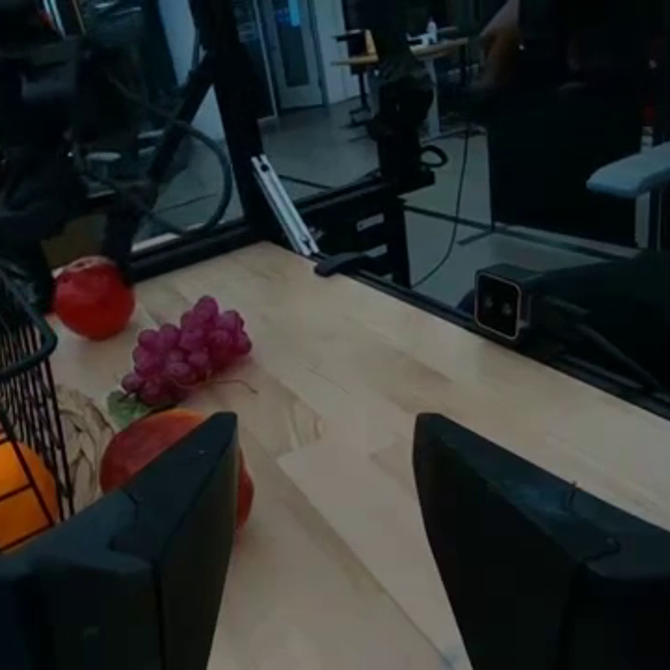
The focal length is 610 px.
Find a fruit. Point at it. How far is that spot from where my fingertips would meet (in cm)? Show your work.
Where the fingertips would meet: pixel (337, 446), depth ~ 11.0 cm
Fruit: pixel (93, 294), depth ~ 59.4 cm
Ahead = object depth - fingertip depth = 59.4 - 11.0 = 48.4 cm
Right of the fingertips ~ -19.5 cm
Down from the fingertips ~ -6.5 cm
Distance = sqrt(ahead**2 + right**2 + down**2) = sqrt(48.4**2 + (-19.5)**2 + (-6.5)**2) = 52.6 cm
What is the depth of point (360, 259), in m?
0.678
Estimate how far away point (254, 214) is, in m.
0.804
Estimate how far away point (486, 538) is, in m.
0.079
